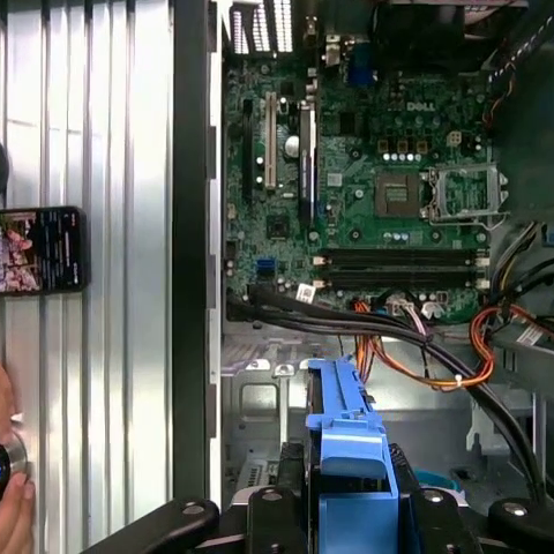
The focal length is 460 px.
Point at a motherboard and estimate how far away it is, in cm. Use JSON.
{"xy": [361, 187], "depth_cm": 42.3}
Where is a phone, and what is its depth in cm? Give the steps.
Position in the image: (6, 253)
Edges: (15, 211), (18, 295)
Apparent span = √((18 - 15)² + (295 - 211)²) = 84 px
Physical span ≈ 7.7 cm
Depth = focal length · physical span / apparent span = 460 · 7.7 / 84 = 42.2 cm
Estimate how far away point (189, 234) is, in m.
0.262
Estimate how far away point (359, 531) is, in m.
0.114
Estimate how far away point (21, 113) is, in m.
0.428
